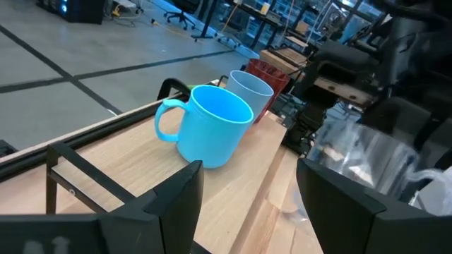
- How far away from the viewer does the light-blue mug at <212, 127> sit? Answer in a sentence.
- It's about 27.1 centimetres away.
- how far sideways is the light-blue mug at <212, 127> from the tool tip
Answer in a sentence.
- My estimate is 2.9 centimetres to the left.
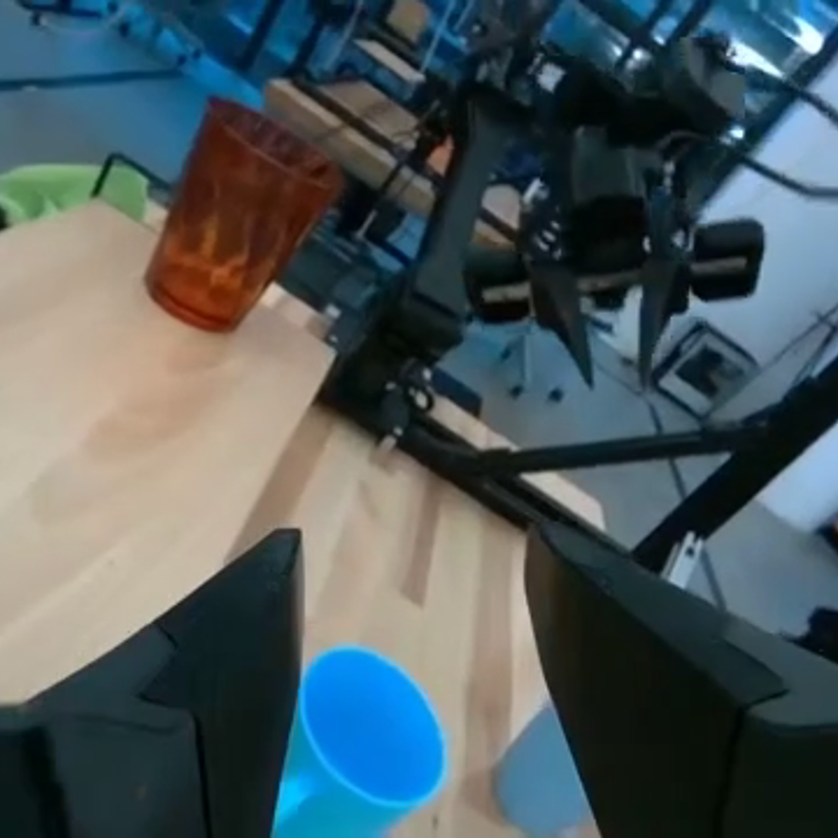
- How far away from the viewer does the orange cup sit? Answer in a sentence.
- It's about 41.7 centimetres away.
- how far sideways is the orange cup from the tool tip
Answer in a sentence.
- My estimate is 7.3 centimetres to the left.
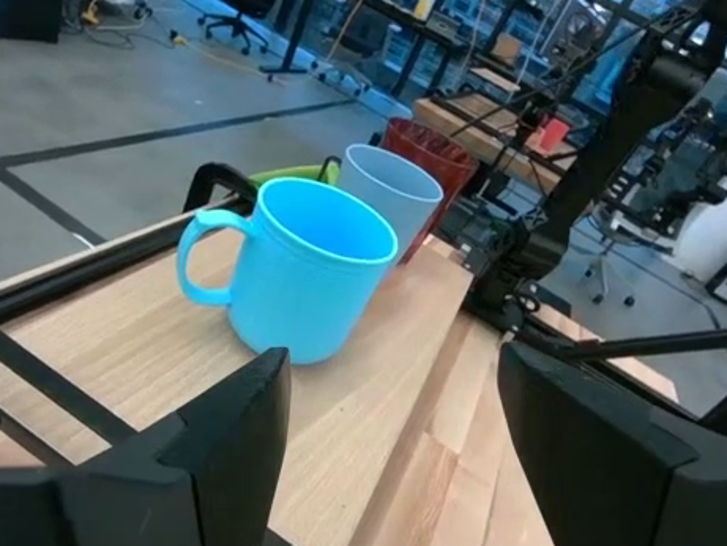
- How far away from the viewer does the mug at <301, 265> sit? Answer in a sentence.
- It's about 27.0 centimetres away.
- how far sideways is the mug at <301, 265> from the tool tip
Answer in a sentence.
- My estimate is 3.4 centimetres to the left.
